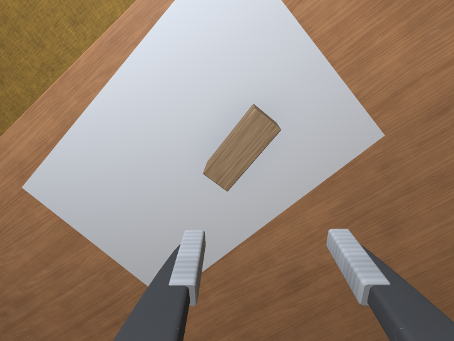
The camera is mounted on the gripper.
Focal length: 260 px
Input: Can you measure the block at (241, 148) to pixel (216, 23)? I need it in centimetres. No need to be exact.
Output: Taking depth into account, the block at (241, 148) and pixel (216, 23) are 13 centimeters apart.
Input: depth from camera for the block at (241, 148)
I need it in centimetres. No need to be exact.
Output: From the look of it, the block at (241, 148) is 27 centimeters from the camera.
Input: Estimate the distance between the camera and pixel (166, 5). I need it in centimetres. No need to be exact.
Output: The distance between the lens and pixel (166, 5) is 27 centimeters.
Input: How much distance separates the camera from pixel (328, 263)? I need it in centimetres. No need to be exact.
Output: In camera coordinates, pixel (328, 263) has a depth of 37 centimeters.
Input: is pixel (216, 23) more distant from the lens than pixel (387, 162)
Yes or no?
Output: no
